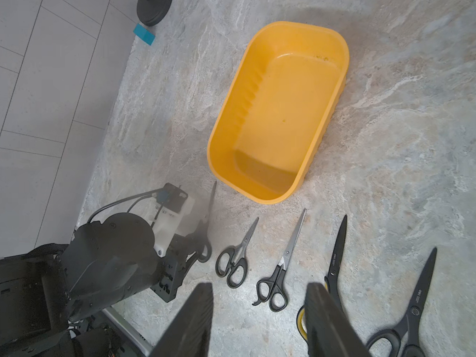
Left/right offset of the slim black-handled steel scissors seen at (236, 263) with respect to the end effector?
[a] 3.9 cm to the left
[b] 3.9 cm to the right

a

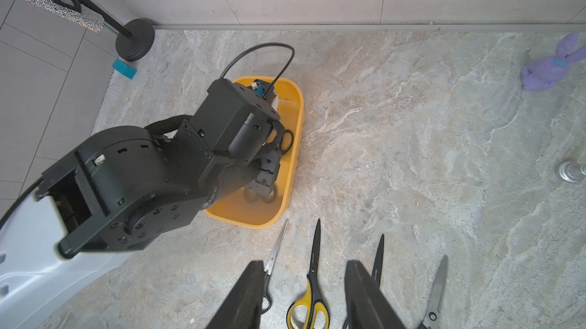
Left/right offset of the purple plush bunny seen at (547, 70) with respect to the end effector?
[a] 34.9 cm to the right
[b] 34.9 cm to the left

a

